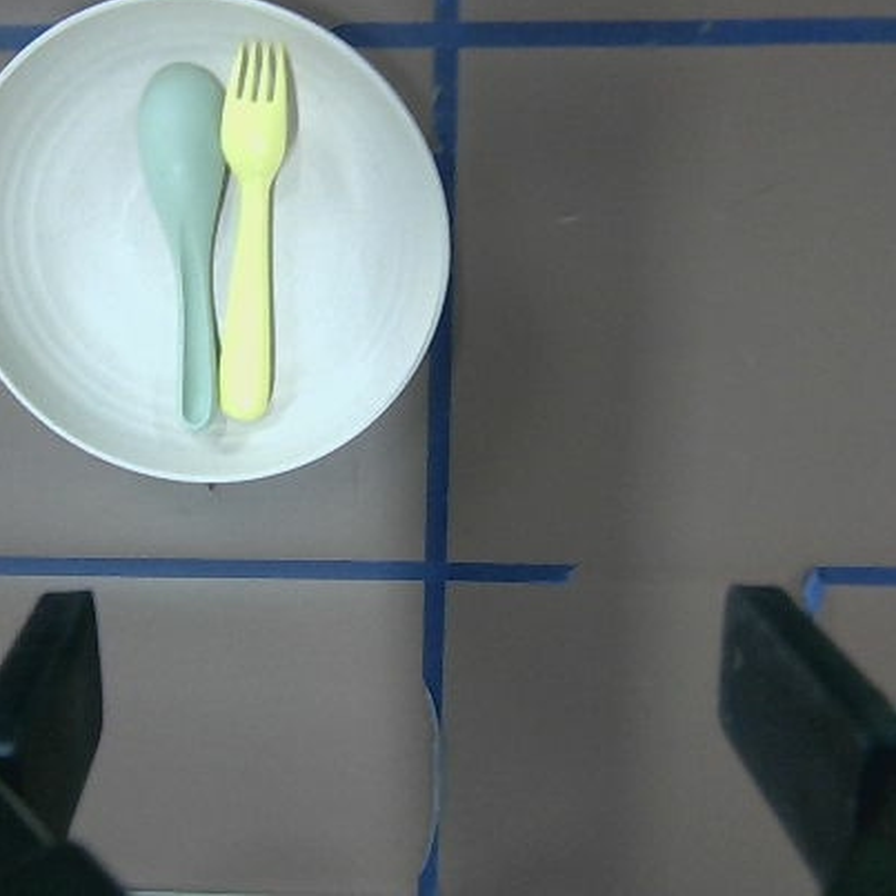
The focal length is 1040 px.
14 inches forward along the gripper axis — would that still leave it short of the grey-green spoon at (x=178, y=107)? no
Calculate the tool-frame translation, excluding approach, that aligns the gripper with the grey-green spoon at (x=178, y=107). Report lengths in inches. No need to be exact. left 3 inches; up 3 inches
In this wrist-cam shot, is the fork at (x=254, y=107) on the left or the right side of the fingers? left
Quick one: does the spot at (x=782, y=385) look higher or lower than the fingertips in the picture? higher
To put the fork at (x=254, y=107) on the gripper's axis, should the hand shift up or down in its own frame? up
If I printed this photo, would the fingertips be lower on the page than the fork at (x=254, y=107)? yes
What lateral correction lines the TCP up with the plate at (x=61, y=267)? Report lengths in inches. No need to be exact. left 5 inches
